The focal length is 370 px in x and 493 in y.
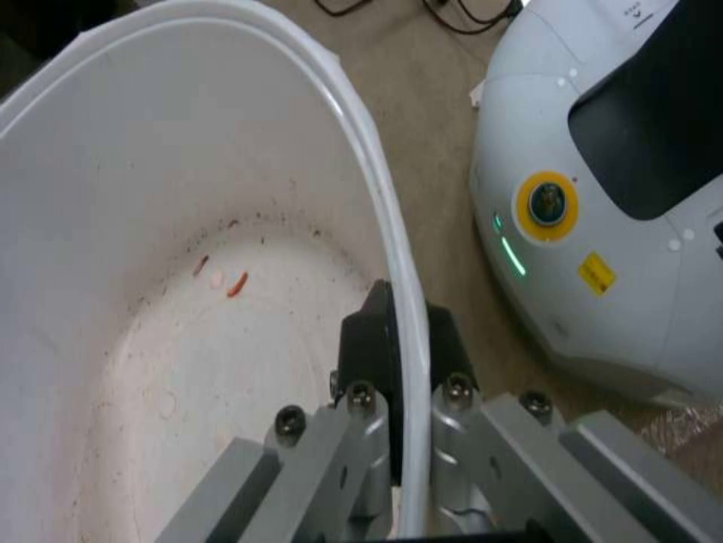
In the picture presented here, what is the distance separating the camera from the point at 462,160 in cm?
82.6

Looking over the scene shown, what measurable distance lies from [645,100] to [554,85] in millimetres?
117

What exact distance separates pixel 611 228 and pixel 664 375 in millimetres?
160

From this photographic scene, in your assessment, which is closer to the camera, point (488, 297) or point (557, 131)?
point (557, 131)

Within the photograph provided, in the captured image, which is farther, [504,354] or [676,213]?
[504,354]

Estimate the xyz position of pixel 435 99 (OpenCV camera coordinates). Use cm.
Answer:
(17.6, -31.5, 88.0)

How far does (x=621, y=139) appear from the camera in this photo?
0.512m

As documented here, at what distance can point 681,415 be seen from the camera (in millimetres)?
626

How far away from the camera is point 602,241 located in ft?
1.622

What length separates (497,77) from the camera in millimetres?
608

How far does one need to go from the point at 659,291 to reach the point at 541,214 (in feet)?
0.520

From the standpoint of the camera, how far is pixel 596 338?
0.512m

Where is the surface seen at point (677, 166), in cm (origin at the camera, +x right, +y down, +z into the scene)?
(41.6, -10.7, 48.0)

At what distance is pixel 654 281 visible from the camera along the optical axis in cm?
47.1

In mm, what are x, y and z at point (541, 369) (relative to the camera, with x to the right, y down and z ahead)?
(338, 134, 692)

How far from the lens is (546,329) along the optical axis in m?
0.584

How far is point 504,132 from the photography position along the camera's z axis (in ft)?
1.884

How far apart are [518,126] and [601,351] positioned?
27.5 cm

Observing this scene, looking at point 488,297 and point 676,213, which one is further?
point 488,297

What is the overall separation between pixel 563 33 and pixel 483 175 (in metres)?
0.202

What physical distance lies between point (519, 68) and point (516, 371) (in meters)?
0.407
